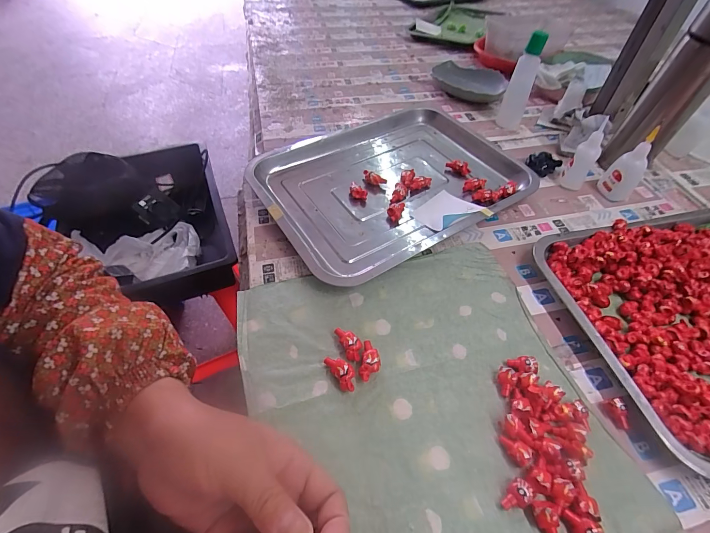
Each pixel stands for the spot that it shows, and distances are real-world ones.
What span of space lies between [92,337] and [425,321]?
0.285 m

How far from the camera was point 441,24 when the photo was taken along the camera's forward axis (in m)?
0.932

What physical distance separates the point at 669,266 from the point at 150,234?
0.879 metres

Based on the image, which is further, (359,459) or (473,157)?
(473,157)

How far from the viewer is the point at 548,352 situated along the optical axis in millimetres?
344

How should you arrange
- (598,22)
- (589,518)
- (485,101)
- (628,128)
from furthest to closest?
(598,22) > (485,101) > (628,128) > (589,518)

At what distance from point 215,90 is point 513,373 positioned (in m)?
2.680

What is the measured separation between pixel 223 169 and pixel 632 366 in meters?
1.820

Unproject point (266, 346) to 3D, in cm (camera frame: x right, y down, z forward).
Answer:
(-8.7, 7.9, 33.9)

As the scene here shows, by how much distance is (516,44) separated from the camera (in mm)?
689

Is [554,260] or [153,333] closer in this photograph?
[153,333]

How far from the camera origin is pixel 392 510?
0.853ft

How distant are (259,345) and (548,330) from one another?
29.5 centimetres

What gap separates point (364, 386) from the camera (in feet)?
1.041

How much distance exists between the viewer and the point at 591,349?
34.5 cm

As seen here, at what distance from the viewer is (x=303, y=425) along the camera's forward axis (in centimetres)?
29.4

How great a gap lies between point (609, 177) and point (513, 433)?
38.5 cm

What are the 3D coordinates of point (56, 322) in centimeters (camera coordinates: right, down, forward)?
(-23.6, 4.5, 27.5)

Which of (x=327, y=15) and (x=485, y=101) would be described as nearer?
(x=485, y=101)

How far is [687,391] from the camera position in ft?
0.983

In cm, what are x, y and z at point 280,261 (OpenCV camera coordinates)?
(-8.7, -0.5, 40.8)

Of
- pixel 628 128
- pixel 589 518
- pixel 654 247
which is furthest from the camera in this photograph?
pixel 628 128

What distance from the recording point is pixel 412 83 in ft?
2.377
